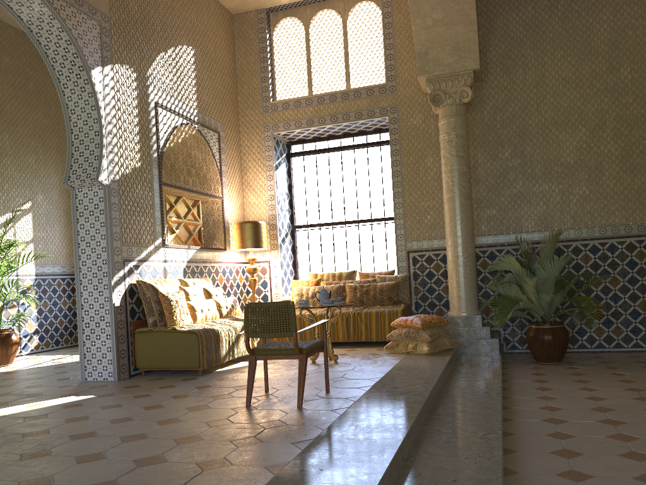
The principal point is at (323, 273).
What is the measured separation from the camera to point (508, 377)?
9.21 metres

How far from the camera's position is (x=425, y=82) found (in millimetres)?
11230

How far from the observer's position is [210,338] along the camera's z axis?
9040mm

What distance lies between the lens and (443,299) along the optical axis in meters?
12.2

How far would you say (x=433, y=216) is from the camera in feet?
40.1

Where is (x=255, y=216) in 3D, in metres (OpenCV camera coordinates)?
(-1.62, -1.39, 13.50)

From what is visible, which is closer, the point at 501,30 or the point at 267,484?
the point at 267,484

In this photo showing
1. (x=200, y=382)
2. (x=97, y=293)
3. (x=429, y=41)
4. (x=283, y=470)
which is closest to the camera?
(x=283, y=470)

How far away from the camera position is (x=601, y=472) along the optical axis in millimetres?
4820

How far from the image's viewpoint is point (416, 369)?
27.4ft

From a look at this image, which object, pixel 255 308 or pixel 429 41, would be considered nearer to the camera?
pixel 255 308

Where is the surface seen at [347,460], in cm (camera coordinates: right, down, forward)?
(20, 147, 439)

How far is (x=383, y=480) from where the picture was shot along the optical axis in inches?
159

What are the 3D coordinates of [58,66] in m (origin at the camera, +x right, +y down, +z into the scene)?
(-4.09, -3.21, 8.66)

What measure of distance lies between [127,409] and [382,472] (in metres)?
3.82

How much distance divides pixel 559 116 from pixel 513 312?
4.32 metres

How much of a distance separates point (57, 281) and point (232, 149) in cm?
583

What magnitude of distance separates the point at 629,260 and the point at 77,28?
10.7 metres

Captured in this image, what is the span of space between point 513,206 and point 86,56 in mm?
8474

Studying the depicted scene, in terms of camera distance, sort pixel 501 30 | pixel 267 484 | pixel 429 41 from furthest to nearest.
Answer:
pixel 501 30 → pixel 429 41 → pixel 267 484

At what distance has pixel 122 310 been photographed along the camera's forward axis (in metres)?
9.05

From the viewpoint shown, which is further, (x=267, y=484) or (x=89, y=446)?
(x=89, y=446)

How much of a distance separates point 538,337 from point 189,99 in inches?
325
